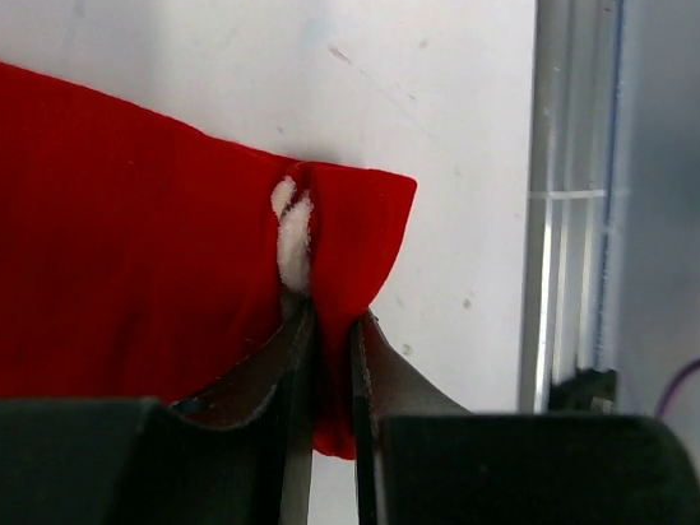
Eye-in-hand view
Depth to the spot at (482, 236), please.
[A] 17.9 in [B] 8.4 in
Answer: B
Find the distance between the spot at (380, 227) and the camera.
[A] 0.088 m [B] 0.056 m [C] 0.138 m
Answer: C
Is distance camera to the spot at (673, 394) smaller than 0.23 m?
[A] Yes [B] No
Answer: B
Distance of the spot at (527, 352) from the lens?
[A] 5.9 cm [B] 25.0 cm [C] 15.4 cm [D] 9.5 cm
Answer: B
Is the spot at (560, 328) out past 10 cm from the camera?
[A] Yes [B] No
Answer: A
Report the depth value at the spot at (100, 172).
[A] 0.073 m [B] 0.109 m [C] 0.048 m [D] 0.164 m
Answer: B
